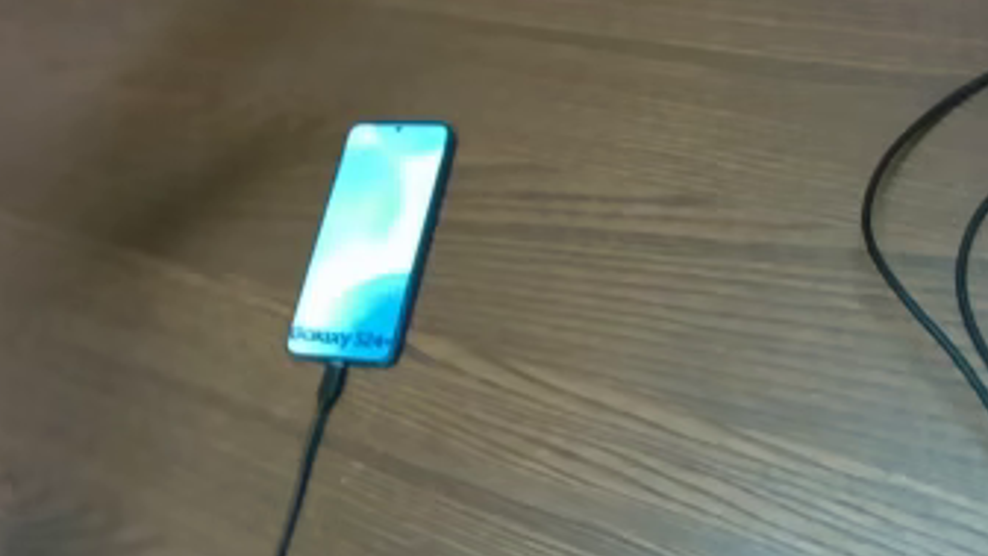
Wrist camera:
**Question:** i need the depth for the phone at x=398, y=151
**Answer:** Estimated at 59.5 cm.

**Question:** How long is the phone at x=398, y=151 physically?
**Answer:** My estimate is 15.8 cm.

